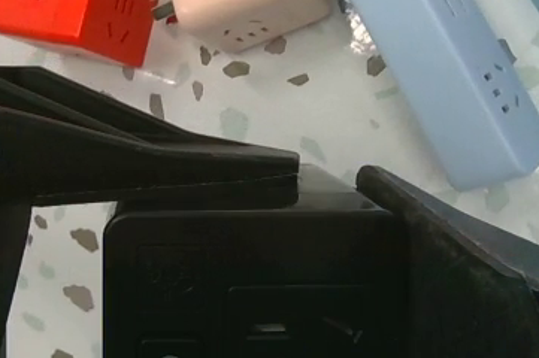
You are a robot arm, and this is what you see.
Input: Should the TCP slide left or right to align with the pale blue power strip at (477,115)?
Output: right
Input: What's the approach-axis offset to the pale blue power strip at (477,115) from the fingertips? Answer in centimetres. Digits only.
Output: 4.5
